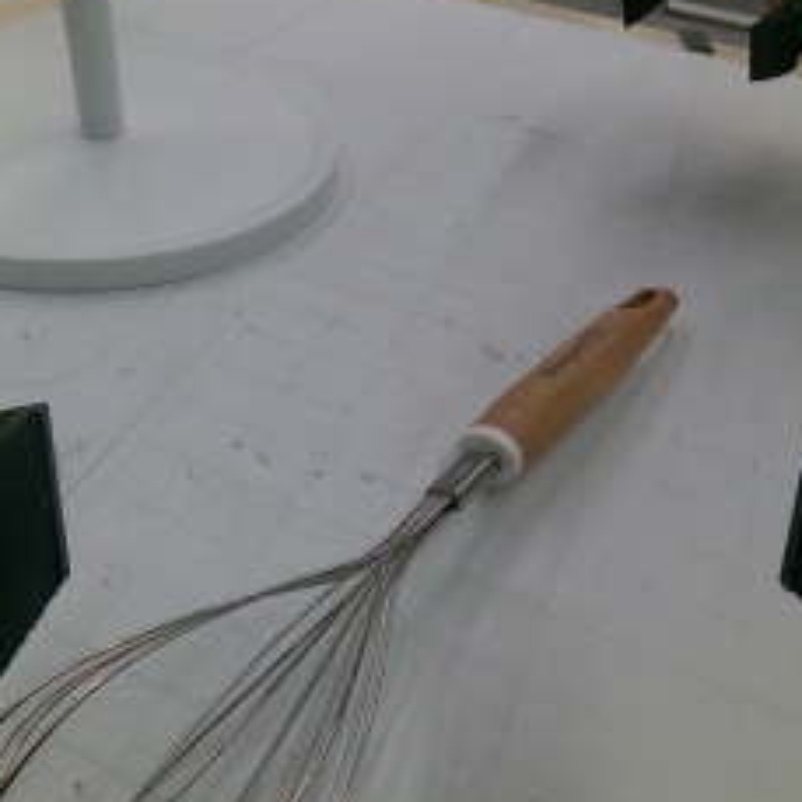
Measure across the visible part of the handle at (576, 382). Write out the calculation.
Physical span: about 1.9 cm
Opposite edges: (550, 356), (594, 400)
Apparent span = sqrt((594 - 550)^2 + (400 - 356)^2) = 62 px
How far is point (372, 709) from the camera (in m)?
0.17
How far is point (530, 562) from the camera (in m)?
0.20
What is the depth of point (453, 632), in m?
0.18
